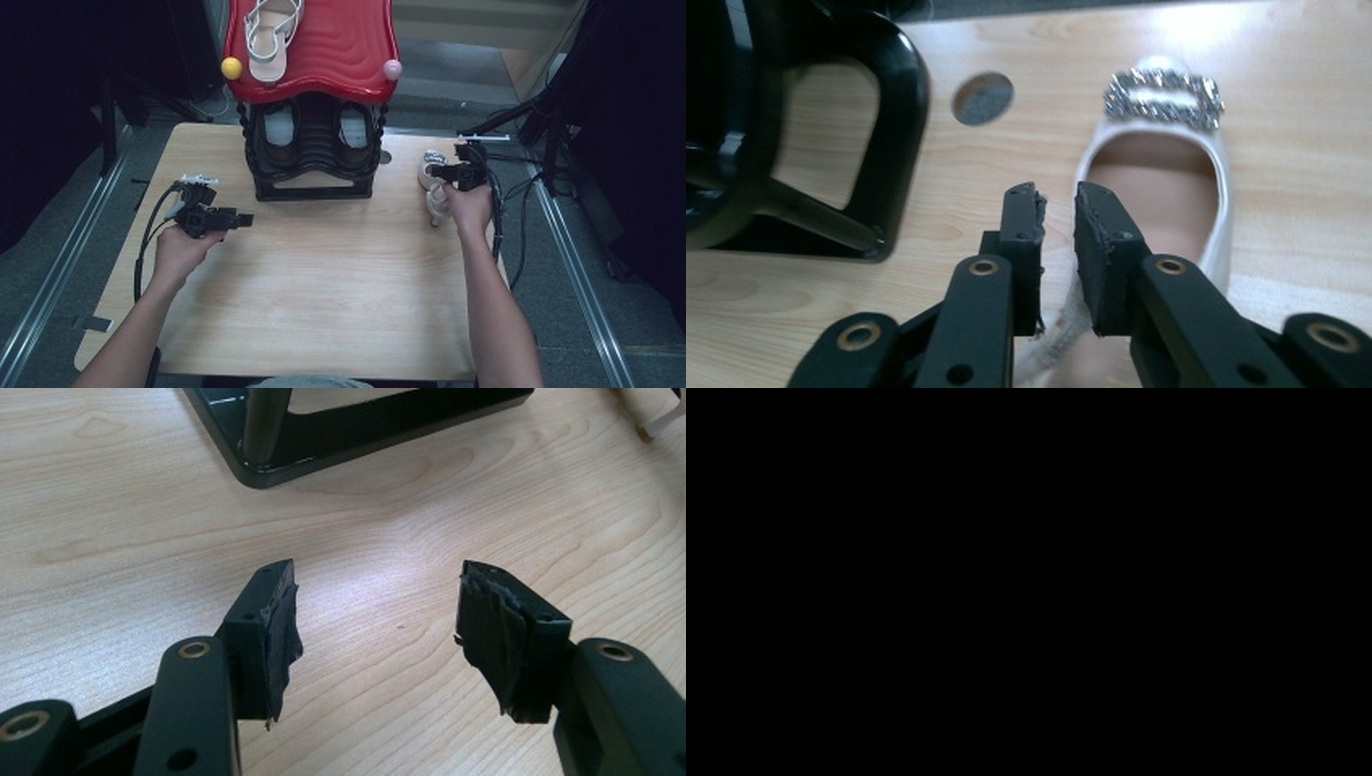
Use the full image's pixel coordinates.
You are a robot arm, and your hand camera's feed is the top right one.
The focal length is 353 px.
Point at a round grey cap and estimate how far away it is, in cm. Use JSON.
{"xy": [982, 98], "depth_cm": 27.0}
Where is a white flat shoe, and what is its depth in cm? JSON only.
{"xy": [1159, 183], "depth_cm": 20.2}
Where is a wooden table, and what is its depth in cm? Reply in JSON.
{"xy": [1301, 122], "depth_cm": 19.7}
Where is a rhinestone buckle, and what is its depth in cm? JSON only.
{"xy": [1162, 98], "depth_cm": 18.8}
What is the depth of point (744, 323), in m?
0.237
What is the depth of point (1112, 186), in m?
0.209
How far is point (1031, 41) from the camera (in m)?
0.276
